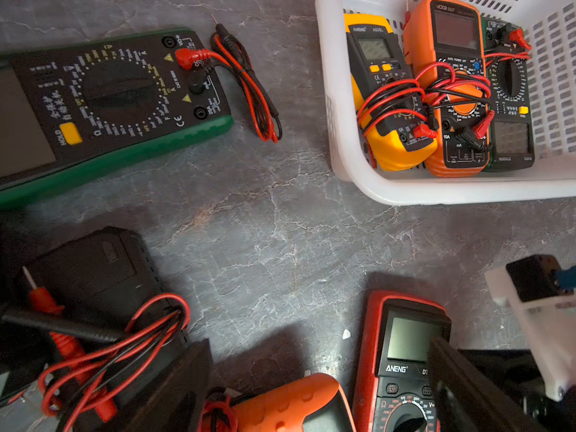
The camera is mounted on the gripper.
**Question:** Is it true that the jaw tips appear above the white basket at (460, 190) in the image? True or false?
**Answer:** false

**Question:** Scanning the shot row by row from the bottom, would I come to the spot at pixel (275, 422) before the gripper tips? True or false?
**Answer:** true

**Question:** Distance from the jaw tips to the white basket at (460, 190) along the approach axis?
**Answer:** approx. 8.8 cm

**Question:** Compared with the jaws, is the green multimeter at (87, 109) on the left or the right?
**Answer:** left

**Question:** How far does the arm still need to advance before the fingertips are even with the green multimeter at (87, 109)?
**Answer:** approx. 11.5 cm

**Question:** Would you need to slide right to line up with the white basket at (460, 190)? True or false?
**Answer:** true

